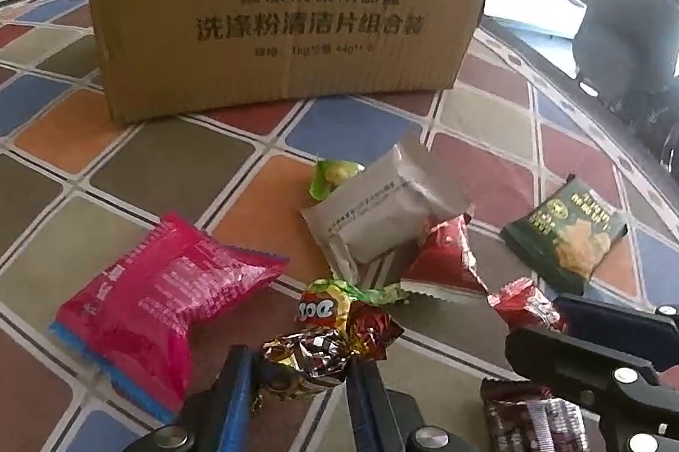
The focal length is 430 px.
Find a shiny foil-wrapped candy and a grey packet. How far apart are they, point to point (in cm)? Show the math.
Shiny foil-wrapped candy: at (307, 358), depth ≈ 11.4 cm
Grey packet: at (383, 209), depth ≈ 15.5 cm
Difference across the image ≈ 5.3 cm
Depth difference = 15.5 - 11.4 = 4.1 cm
Distance = √(difference across the image² + depth difference²) = √(5.3² + 4.1²) = 6.7 cm
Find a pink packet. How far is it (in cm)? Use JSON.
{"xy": [166, 306], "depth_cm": 12.7}
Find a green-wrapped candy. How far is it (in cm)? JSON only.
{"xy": [331, 306], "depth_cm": 13.6}
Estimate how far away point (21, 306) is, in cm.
15.0
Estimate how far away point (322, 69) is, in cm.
23.1
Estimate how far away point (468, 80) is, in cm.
29.7
